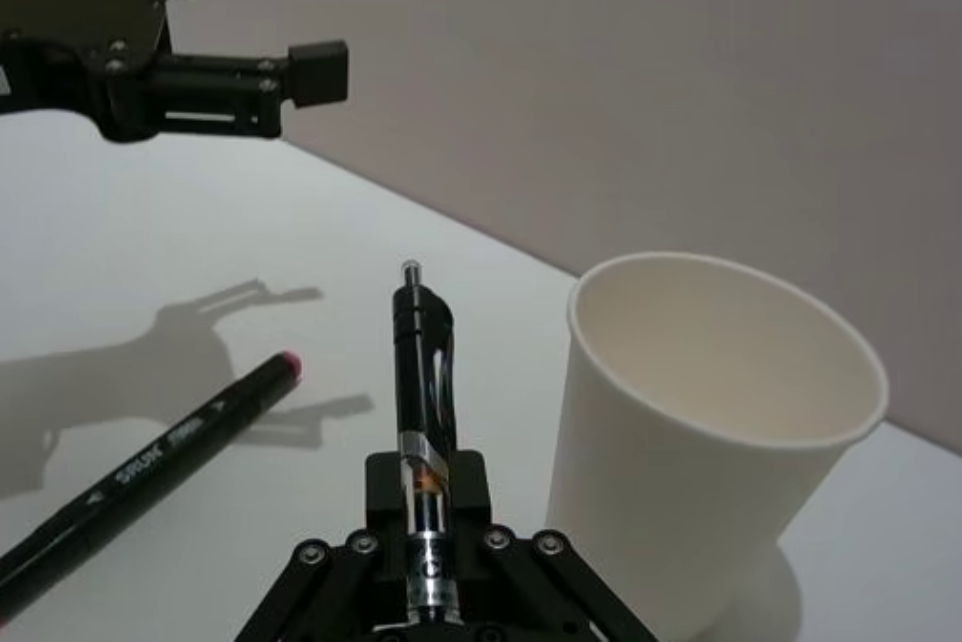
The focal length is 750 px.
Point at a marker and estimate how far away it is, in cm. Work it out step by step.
Location: (126, 492)
Endpoints: (115, 468), (148, 510)
Span in the image = sqrt((148 - 115)**2 + (510 - 468)**2) = 53 px
Actual span ~ 2.0 cm
Depth = focal length * actual span / span in the image = 750 * 2.0 / 53 = 28.3 cm
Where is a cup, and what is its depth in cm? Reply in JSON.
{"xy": [716, 453], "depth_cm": 18.4}
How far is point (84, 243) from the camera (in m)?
0.419
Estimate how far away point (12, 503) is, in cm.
27.4
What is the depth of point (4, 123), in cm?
53.1
